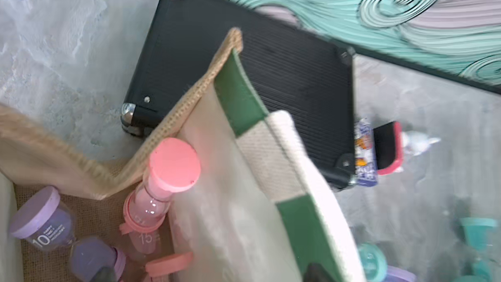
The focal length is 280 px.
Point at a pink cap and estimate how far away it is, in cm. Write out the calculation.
Position in the image: (175, 166)
Opposite edges: (148, 175), (197, 155)
Span in pixels = √((197 - 148)² + (175 - 155)²) = 53 px
Actual span ≈ 4.1 cm
Depth = focal length × actual span / span in pixels = 280 × 4.1 / 53 = 21.7 cm
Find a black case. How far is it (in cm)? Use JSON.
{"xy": [299, 68], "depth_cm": 38.6}
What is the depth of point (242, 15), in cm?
38.9
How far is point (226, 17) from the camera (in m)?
0.380
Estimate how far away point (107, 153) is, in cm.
33.5
